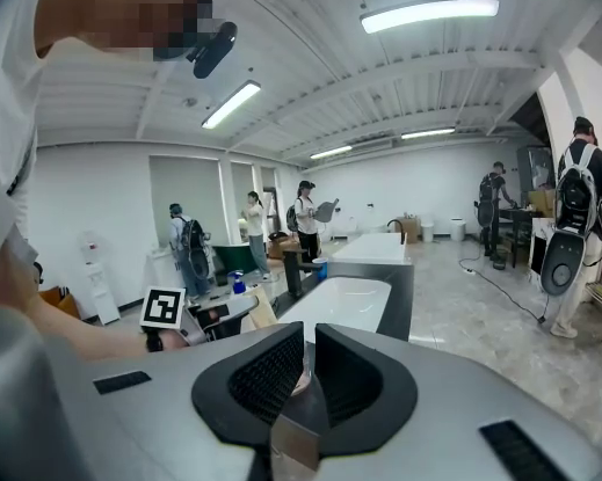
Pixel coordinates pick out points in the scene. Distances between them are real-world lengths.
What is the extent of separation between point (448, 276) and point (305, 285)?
2491mm

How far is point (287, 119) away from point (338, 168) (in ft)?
8.25

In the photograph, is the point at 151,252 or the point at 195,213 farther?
the point at 195,213

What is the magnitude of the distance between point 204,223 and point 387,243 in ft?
11.74

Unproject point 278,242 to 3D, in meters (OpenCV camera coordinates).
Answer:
(-0.521, 0.057, 4.116)

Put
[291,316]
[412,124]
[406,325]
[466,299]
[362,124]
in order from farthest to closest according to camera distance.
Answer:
[362,124], [412,124], [466,299], [291,316], [406,325]

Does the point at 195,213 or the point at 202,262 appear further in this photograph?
the point at 195,213

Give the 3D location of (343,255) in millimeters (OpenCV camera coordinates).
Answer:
(471, 168, 1886)

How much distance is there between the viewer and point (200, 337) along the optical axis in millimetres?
220

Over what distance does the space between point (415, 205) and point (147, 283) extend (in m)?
6.27

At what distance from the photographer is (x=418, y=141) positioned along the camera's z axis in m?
3.64

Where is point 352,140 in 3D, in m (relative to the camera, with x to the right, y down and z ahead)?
(1.371, -2.724, 4.272)

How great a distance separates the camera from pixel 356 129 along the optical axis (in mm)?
3536

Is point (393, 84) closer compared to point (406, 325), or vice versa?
point (406, 325)

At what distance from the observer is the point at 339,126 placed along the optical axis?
11.468ft

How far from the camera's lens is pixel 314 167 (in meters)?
5.21

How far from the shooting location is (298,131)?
360.8 cm

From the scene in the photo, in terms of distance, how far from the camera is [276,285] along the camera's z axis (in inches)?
112.63

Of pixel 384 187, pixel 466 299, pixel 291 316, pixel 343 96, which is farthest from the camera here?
pixel 384 187

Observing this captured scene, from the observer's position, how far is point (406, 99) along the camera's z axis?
2297mm

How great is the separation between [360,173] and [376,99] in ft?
8.12

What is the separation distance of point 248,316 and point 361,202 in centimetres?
522.2

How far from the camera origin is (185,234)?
250.8cm
